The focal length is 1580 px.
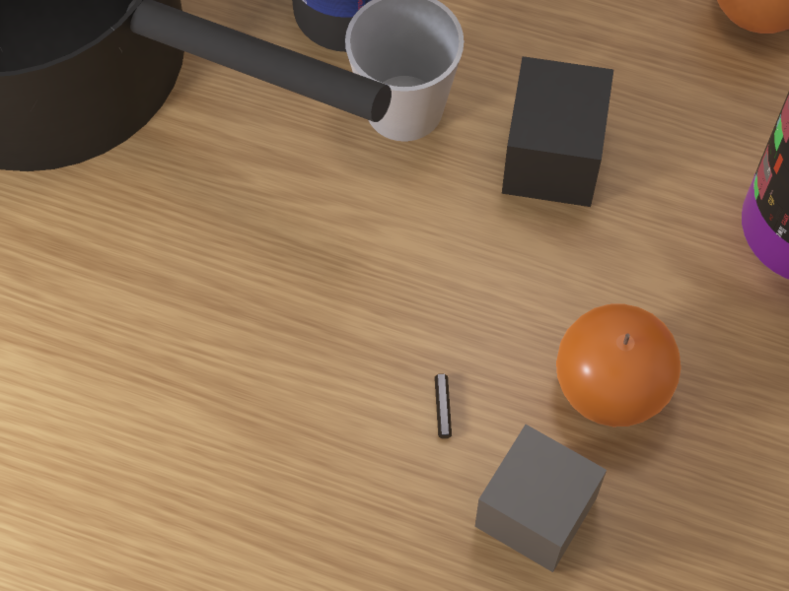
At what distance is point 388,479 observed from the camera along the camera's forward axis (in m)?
0.93

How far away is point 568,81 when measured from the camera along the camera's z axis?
973mm

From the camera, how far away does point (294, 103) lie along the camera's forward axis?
3.402 feet

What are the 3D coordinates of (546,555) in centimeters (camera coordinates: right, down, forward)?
(8.5, 14.5, 88.2)

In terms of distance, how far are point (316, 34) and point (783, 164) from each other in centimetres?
32.6

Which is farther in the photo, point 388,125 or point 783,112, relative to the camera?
point 388,125

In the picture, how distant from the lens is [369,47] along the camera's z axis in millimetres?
1003

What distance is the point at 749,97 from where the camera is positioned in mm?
1037

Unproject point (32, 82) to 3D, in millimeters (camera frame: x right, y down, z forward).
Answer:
(-212, -125, 923)

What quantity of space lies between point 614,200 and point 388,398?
19.8cm

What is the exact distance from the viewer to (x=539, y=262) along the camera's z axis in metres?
0.99

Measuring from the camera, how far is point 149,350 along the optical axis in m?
0.96

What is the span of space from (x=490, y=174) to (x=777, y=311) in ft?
0.65

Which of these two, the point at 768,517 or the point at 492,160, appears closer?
the point at 768,517

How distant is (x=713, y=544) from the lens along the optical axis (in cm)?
90.9

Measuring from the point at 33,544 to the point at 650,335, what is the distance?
375mm

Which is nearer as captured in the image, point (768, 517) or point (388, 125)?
point (768, 517)

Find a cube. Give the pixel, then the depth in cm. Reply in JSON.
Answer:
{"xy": [538, 497], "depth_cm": 86.8}
